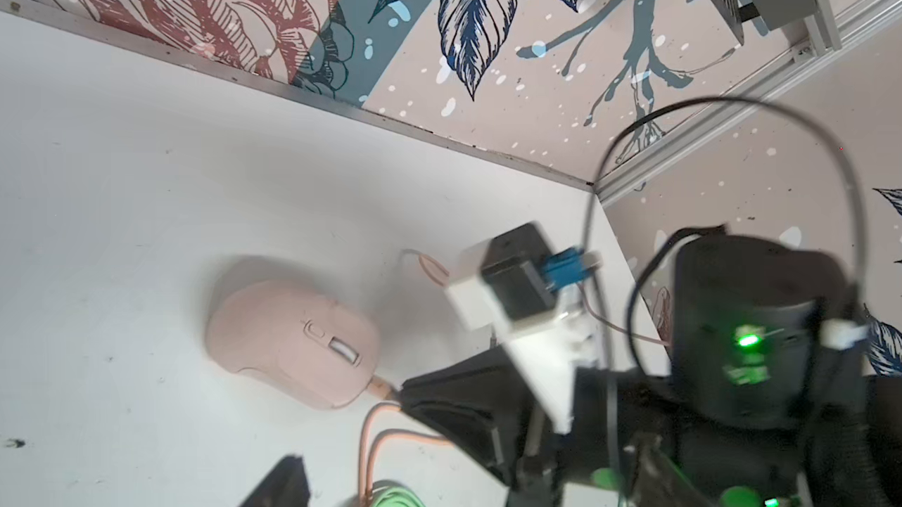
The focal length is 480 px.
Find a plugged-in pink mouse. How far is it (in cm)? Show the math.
Position in the image: (286, 335)
Edges: (218, 307), (372, 374)
Apparent span = √((372 - 218)² + (374 - 307)²) = 168 px
True span ≈ 10.3 cm
Distance = focal length · true span / apparent span = 480 · 10.3 / 168 = 29.4 cm
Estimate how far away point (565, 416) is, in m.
0.235
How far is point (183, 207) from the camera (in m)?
0.334
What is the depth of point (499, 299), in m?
0.212
